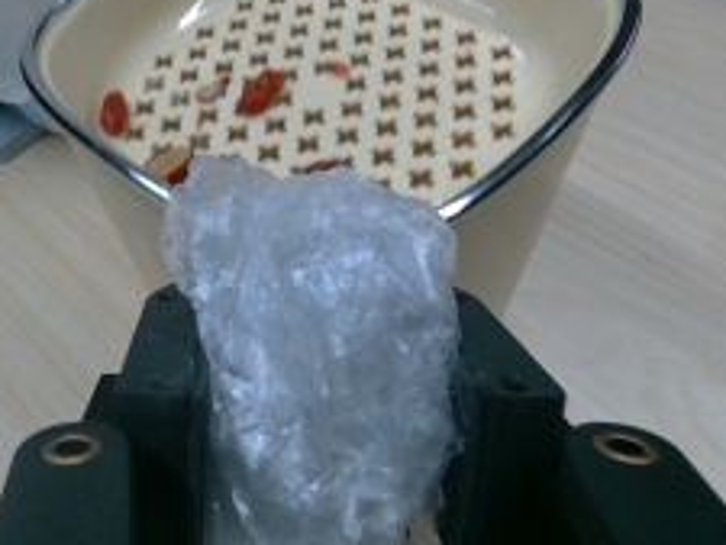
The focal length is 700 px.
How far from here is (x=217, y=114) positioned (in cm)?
20.3

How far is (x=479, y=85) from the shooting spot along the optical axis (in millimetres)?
208

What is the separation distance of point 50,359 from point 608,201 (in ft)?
0.81

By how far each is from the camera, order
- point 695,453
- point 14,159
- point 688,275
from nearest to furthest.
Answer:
point 695,453 < point 688,275 < point 14,159

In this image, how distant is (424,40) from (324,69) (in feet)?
0.10

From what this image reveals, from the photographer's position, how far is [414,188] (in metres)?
0.18

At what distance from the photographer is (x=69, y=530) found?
0.185ft

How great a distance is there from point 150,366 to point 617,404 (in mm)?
224

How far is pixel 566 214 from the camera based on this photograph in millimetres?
319

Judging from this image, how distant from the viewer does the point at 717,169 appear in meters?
0.34

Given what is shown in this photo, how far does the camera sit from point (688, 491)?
0.230ft

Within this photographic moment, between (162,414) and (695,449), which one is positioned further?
(695,449)

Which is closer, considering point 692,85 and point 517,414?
point 517,414

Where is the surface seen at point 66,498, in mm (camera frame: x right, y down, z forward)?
(-27, 21, 60)

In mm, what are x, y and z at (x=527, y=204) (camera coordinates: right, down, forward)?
(39, -17, 181)

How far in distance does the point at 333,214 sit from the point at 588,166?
26.8cm

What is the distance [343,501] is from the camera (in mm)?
80

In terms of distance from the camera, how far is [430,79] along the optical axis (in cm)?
20.9

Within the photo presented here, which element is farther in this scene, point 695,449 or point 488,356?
point 695,449

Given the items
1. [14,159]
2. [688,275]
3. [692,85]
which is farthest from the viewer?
[692,85]

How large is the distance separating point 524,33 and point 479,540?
0.17 m

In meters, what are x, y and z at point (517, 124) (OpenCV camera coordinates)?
(0.040, -0.040, 0.197)

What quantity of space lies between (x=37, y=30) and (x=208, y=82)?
0.05 metres
